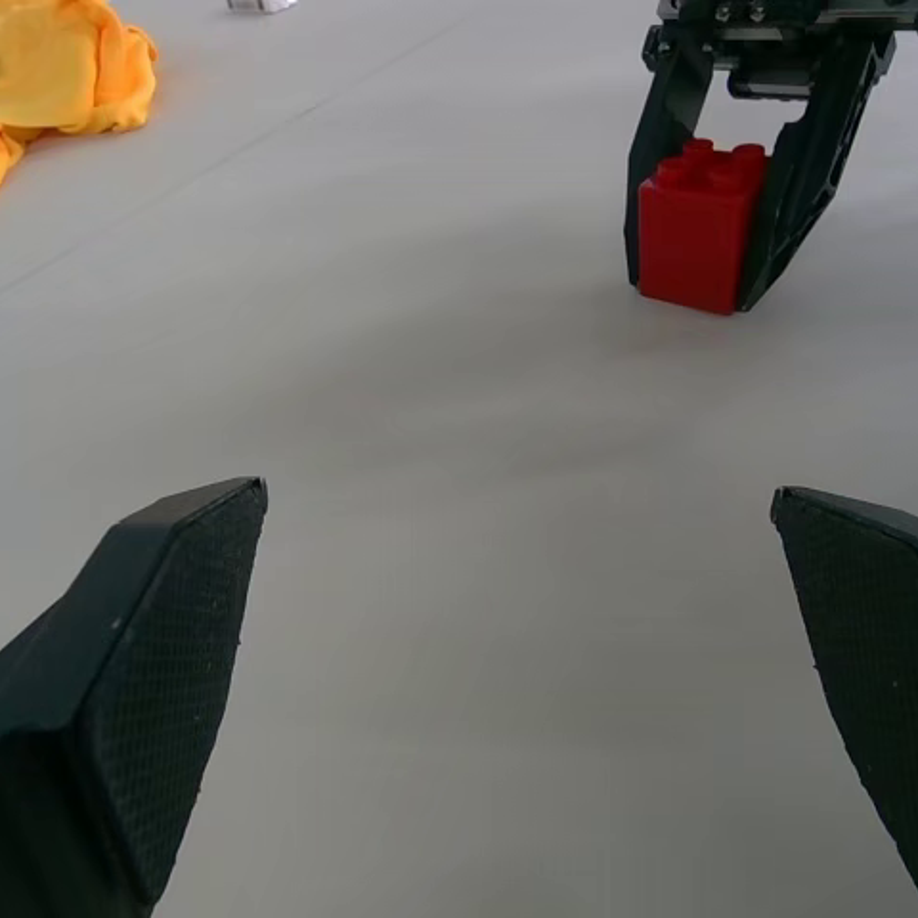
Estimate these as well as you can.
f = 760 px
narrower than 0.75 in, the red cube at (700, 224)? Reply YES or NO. NO
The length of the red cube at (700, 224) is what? About 1.9 in, I think.
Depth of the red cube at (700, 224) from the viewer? About 8.8 in from the camera.
